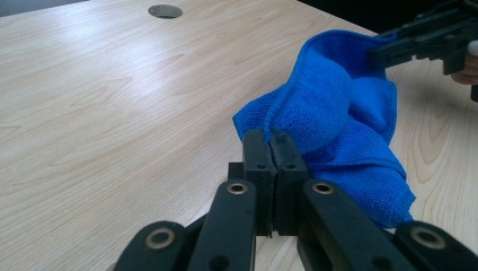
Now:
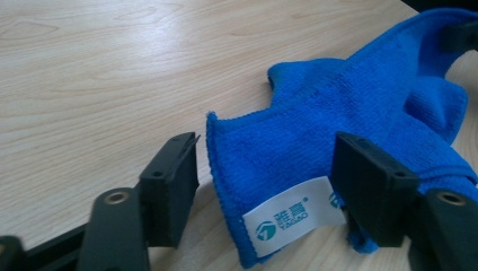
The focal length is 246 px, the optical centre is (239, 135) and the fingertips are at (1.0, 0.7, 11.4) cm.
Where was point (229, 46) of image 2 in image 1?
[173, 107]
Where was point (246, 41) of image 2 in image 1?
[190, 97]
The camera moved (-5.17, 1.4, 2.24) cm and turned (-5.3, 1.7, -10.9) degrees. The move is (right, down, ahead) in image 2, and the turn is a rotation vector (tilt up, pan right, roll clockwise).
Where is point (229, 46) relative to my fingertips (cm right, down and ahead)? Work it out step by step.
Same point in image 1: (173, 107)
Lens distortion: small
Without the rotation = (173, 107) rotated by (5.3, -1.7, 10.9) degrees = (173, 70)
Parallax in x = 173 - 229 = -56 px
Pixels from centre = 173 - 239 = -66 px
Depth = (focal length × move right - pixels from centre × move ahead) / parallax = (246 × (-5.17) - (-66) × 2.24) / (-56) = (-1271.82 - (-147.84)) / (-56) = -1123.98 / (-56) = 20.1 cm
Right of the camera = (x - centre x) × depth / focal length = (229 - 239) × 20.1 / 246 = -0.8 cm
Down from the camera = (y - centre y) × depth / focal length = (46 - 135) × 20.1 / 246 = -7.3 cm
From the fingertips = (right, down, depth) - fingertips = (-0.8, -7.3, 20.1) - (1.0, 0.7, 11.4) = (-1.8, -8.0, 8.7) cm
Between the fingers? no
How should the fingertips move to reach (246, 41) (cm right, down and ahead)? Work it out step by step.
Same point in image 1: (190, 97)
Lens distortion: small
Without the rotation = (190, 97) rotated by (5.3, -1.7, 10.9) degrees = (192, 64)
Parallax in x = 192 - 246 = -54 px
Pixels from centre = 192 - 239 = -47 px
Depth = (focal length × move right - pixels from centre × move ahead) / parallax = (246 × (-5.17) - (-47) × 2.24) / (-54) = (-1271.82 - (-105.28)) / (-54) = -1166.54 / (-54) = 21.6 cm
Right of the camera = (x - centre x) × depth / focal length = (246 - 239) × 21.6 / 246 = 0.6 cm
Down from the camera = (y - centre y) × depth / focal length = (41 - 135) × 21.6 / 246 = -8.3 cm
From the fingertips = (right, down, depth) - fingertips = (0.6, -8.3, 21.6) - (1.0, 0.7, 11.4) = (-0.4, -9.0, 10.2) cm
Between the fingers? no
